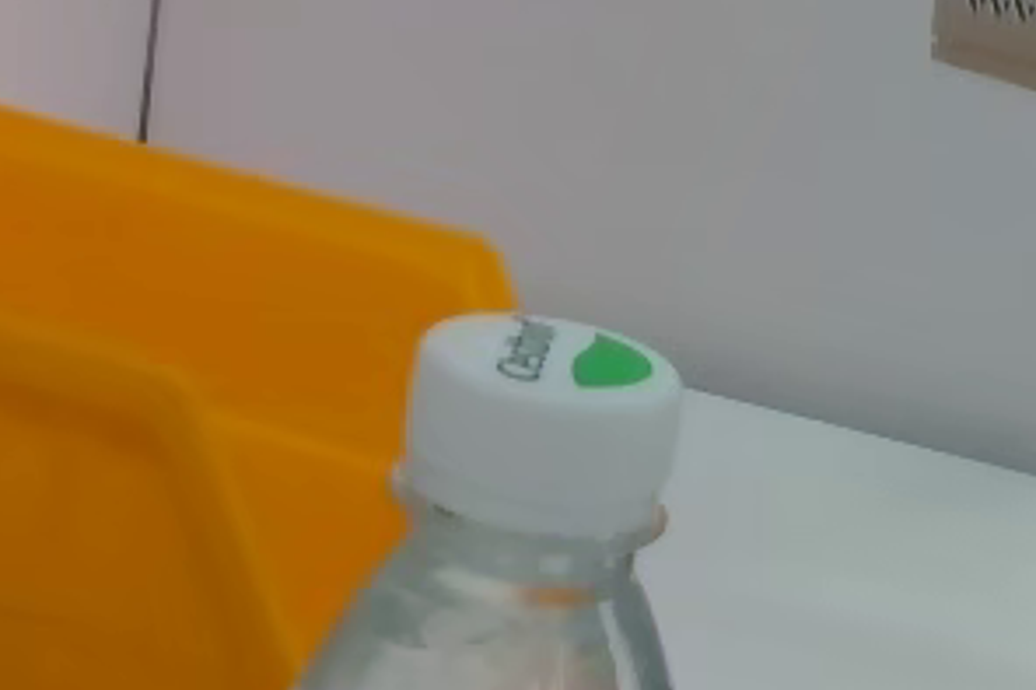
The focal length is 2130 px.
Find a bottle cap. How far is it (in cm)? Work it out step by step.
Pixel: (544, 422)
Edges: (409, 408), (673, 445)
Size in pixels = sqrt((673 - 409)**2 + (445 - 408)**2) = 267 px
Physical size ~ 3.0 cm
Distance = focal length * physical size / size in pixels = 2130 * 3.0 / 267 = 23.9 cm
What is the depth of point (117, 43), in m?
0.832
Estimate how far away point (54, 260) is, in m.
0.540
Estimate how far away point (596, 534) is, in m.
0.242
